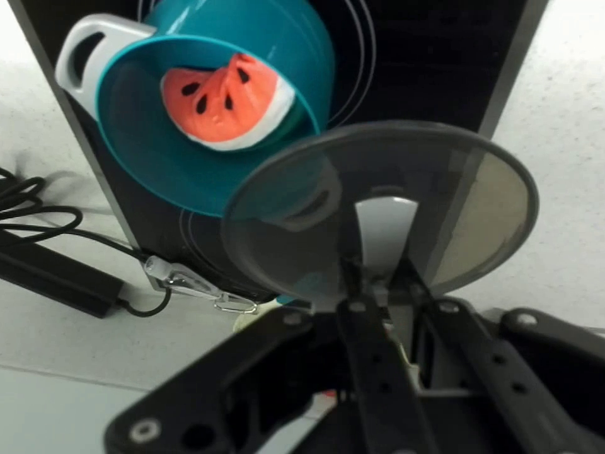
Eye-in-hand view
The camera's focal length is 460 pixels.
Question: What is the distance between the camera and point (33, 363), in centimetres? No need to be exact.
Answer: 54 centimetres

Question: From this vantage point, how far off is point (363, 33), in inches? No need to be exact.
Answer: 10 inches

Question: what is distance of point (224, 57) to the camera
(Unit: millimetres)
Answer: 237 millimetres

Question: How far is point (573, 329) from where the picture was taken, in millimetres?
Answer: 118 millimetres

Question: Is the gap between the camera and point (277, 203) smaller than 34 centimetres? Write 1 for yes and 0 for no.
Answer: 1

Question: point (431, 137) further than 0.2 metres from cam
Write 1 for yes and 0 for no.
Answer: 0

